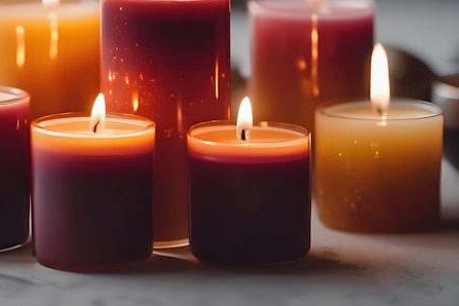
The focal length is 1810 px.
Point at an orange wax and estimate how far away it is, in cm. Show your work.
Location: (378, 165)
Edge pixels: (352, 230), (404, 99)
Size in the image = √((404 − 352)² + (230 − 99)²) = 141 px
True size ≈ 7.7 cm
Distance from the camera = focal length × true size ÷ size in the image = 1810 × 7.7 ÷ 141 = 98.8 cm
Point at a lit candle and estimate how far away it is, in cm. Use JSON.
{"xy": [167, 75], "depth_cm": 95.1}
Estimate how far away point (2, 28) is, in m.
1.035
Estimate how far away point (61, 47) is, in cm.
102.5
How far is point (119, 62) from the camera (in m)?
0.963
